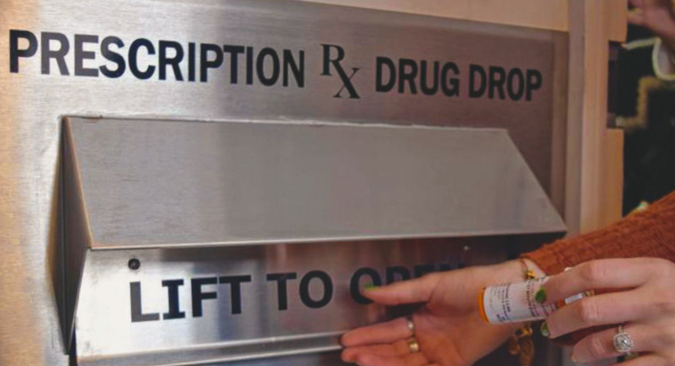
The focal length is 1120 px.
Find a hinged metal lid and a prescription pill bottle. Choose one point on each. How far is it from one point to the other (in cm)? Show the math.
Hinged metal lid: pixel (299, 182), depth: about 78.3 cm
Prescription pill bottle: pixel (518, 303), depth: about 75.4 cm
Difference across the image: about 16.9 cm
Depth difference = 78.3 - 75.4 = 2.9 cm
Straight-line distance = sqrt(difference across the image^2 + depth difference^2) = sqrt(16.9^2 + 2.9^2) = 17.1 cm
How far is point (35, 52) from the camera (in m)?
0.740
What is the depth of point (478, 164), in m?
0.856
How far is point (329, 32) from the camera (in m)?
0.825
